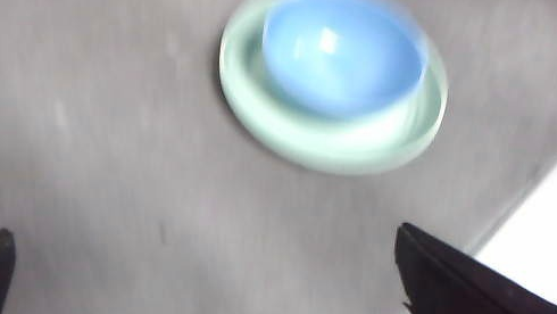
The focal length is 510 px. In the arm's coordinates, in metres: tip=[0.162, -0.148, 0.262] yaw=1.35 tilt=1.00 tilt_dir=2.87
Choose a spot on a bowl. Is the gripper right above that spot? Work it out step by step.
Bowl: pixel (343, 52)
Where the gripper would land: below the picture
Error right in the picture ≈ 0.143 m
Error up in the picture ≈ 0.281 m
Picture right, in the arm's axes = (cos(yaw), sin(yaw)) = (cos(1.35), sin(1.35)) = (0.219, 0.976)
Picture up, in the arm's axes = (-sin(yaw), cos(yaw)) = (-0.976, 0.219)
Move = error right × picture right + error up × picture up = 0.143 × (0.219, 0.976) + 0.281 × (-0.976, 0.219) = (-0.243, 0.201) m
New position = tip + move = (0.162, -0.148) + (-0.243, 0.201) = (-0.081, 0.053) m
Distance to move = √((-0.243)² + 0.201²) = 0.315 m
Lined up (within 0.02 m)? 0.315 ≥ 0.02, so no
